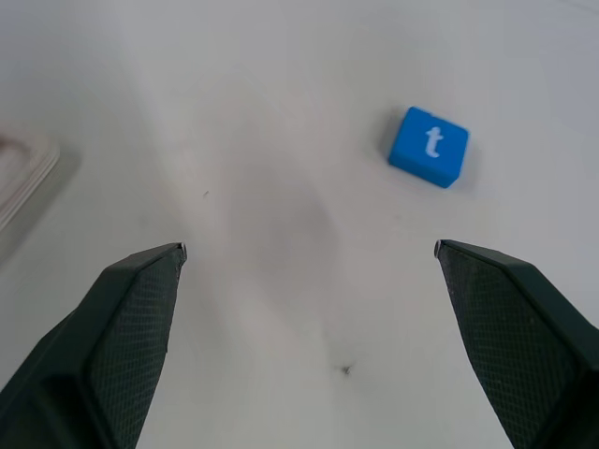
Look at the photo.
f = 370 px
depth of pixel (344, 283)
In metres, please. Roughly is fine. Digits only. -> 0.15
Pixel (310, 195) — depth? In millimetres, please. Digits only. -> 164
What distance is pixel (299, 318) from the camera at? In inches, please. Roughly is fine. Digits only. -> 6
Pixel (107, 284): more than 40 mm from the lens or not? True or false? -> true
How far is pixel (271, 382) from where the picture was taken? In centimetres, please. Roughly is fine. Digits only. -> 13
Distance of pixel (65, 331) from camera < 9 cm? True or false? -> true
